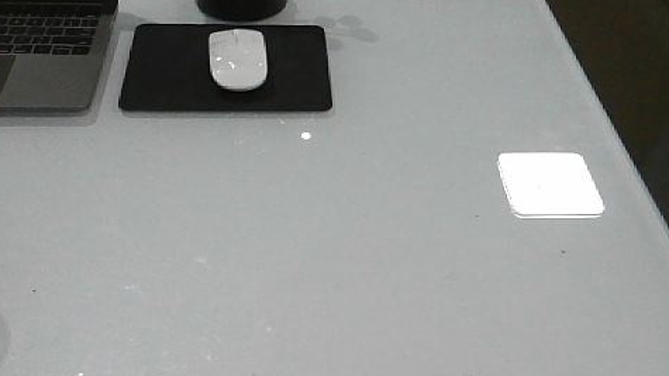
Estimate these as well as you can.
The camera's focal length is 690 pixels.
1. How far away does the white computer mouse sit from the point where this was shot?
approximately 69.9 cm
